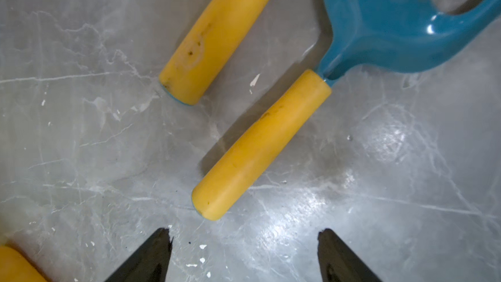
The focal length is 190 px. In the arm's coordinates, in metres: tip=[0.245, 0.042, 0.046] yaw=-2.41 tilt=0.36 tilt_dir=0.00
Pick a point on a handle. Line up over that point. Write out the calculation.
Handle: pixel (254, 151)
Going straight down, the gripper lands at: (257, 192)
Gap right in the picture ~ 0.002 m
Gap up in the picture ~ 0.035 m
Picture right, in the arm's axes = (cos(yaw), sin(yaw)) = (cos(-2.41), sin(-2.41)) = (-0.744, -0.668)
Picture up, in the arm's axes = (-sin(yaw), cos(yaw)) = (0.668, -0.744)
Move = gap right * picture right + gap up * picture up = 0.002 * (-0.744, -0.668) + 0.035 * (0.668, -0.744) = (0.022, -0.027) m
Goal = tip + move = (0.245, 0.042) + (0.022, -0.027) = (0.267, 0.015) m
Length of the move = sqrt(0.022**2 + (-0.027)**2) = 0.035 m
Already lined up (within 0.02 m)? 0.035 >= 0.02, so no
